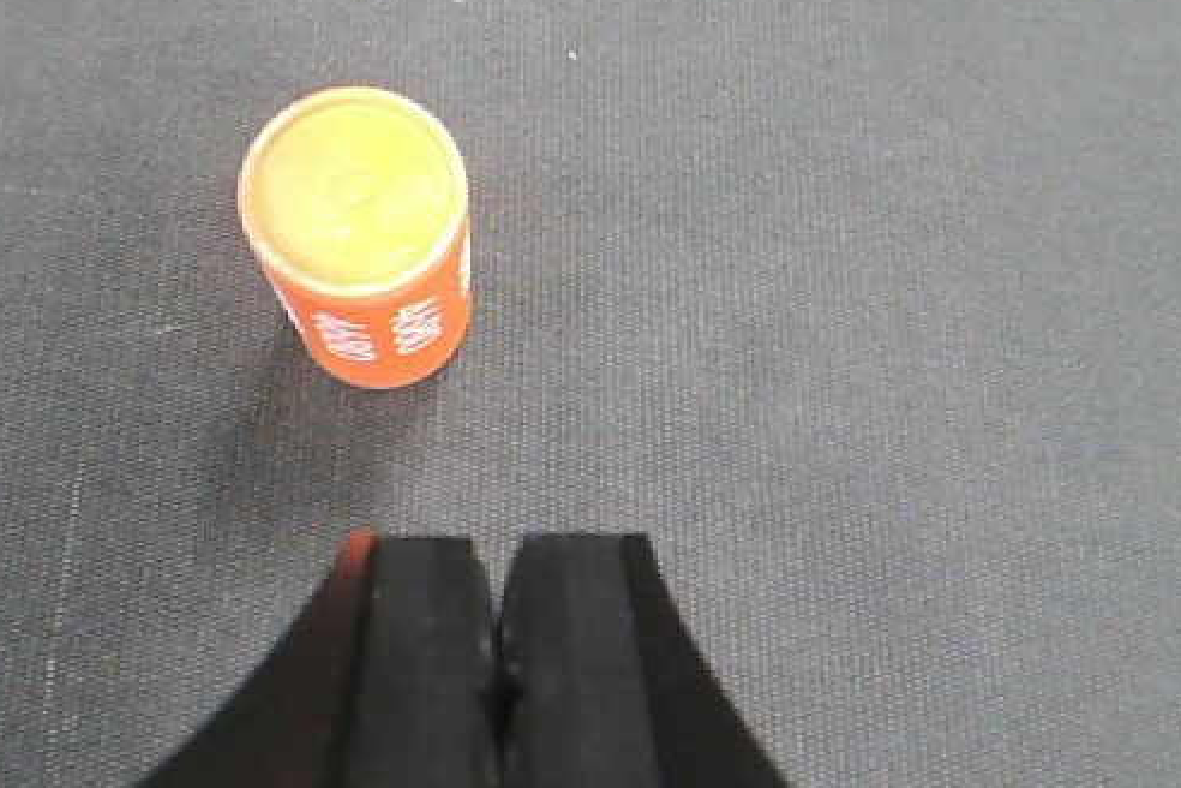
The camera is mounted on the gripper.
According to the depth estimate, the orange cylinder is 9.1 inches from the camera.
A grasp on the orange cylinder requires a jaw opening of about 1.7 inches.
